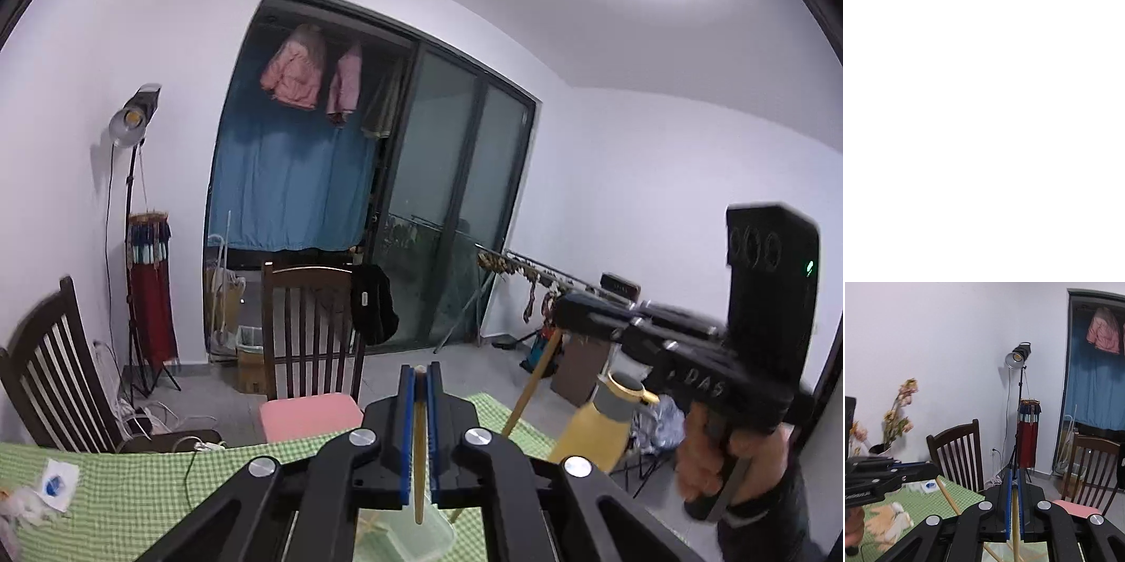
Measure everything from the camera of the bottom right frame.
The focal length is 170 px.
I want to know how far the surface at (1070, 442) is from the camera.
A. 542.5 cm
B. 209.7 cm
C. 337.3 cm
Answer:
B.
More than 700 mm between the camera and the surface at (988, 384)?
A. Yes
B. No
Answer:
A.
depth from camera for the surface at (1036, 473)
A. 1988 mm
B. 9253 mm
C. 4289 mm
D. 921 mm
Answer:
A.
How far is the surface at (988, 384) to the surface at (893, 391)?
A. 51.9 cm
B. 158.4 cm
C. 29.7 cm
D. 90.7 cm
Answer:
D.
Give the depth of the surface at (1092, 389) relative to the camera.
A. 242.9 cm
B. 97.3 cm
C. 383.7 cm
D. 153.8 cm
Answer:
A.
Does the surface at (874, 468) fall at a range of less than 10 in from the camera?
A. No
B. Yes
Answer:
B.
